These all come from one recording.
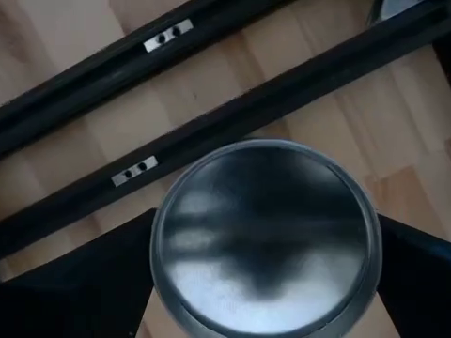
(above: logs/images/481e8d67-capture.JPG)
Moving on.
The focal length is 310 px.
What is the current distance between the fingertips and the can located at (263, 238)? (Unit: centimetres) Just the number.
2.2
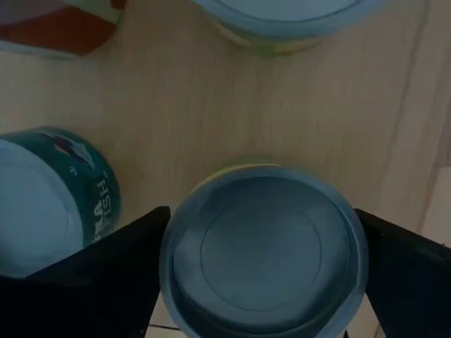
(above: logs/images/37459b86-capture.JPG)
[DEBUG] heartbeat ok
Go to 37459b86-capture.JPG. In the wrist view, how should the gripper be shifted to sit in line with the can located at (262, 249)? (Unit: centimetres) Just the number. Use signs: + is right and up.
[-0.2, -0.2]
